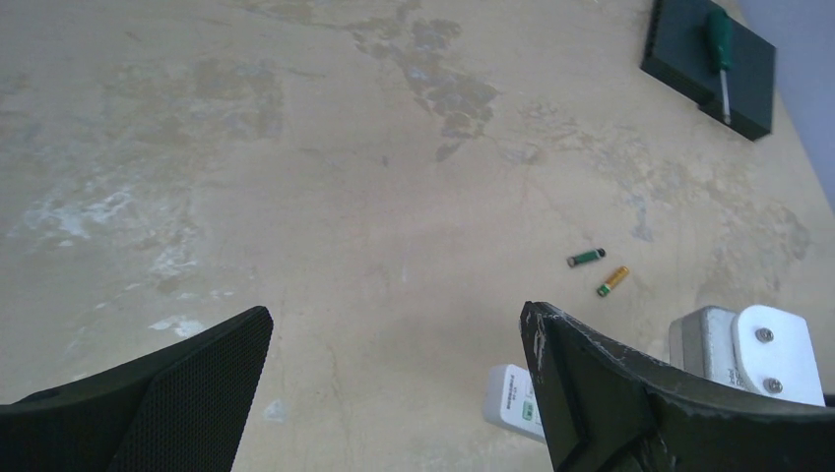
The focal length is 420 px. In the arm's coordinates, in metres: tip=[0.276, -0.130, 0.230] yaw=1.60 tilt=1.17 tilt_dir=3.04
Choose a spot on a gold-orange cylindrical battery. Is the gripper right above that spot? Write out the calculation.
Gold-orange cylindrical battery: pixel (621, 272)
Going straight down, the gripper lands at: (335, 346)
Error right in the picture ~ 0.291 m
Error up in the picture ~ 0.080 m
Picture right, in the arm's axes = (cos(yaw), sin(yaw)) = (cos(1.60), sin(1.60)) = (-0.029, 1.000)
Picture up, in the arm's axes = (-sin(yaw), cos(yaw)) = (-1.000, -0.029)
Move = error right * picture right + error up * picture up = 0.291 * (-0.029, 1.000) + 0.080 * (-1.000, -0.029) = (-0.088, 0.289) m
New position = tip + move = (0.276, -0.130) + (-0.088, 0.289) = (0.188, 0.159) m
Distance to move = sqrt((-0.088)**2 + 0.289**2) = 0.302 m
Lined up (within 0.02 m)? 0.302 >= 0.02, so no
